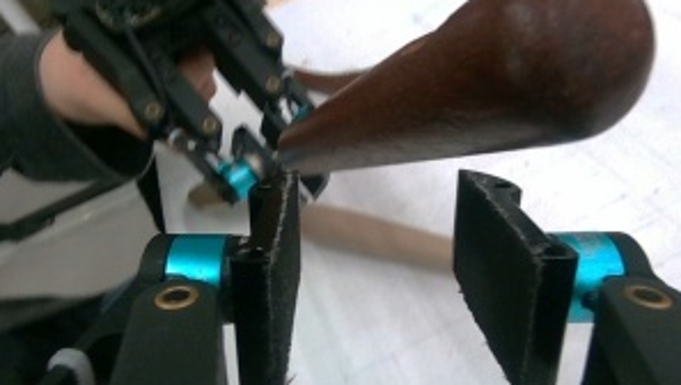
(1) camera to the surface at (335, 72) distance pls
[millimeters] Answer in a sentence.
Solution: The distance between the lens and the surface at (335, 72) is 408 mm.
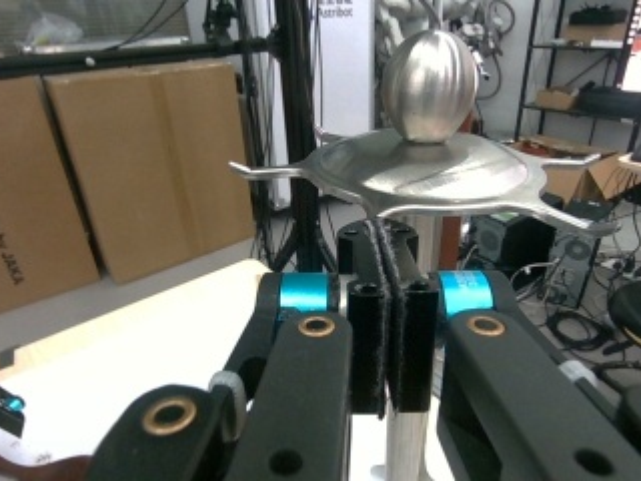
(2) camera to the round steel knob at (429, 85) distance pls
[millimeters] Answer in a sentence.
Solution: The distance between the lens and the round steel knob at (429, 85) is 137 mm.
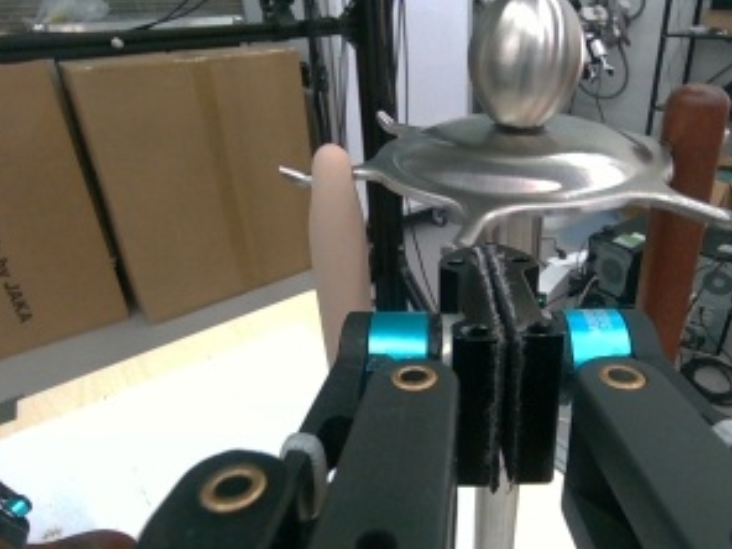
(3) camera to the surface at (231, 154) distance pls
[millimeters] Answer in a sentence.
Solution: The distance between the lens and the surface at (231, 154) is 2021 mm.
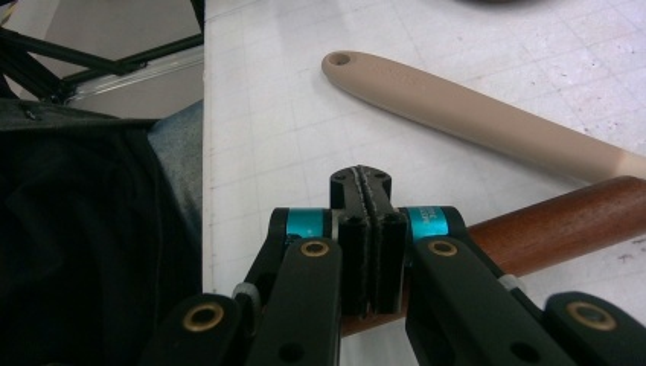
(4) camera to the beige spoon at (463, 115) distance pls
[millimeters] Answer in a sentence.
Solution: The distance between the lens and the beige spoon at (463, 115) is 132 mm.
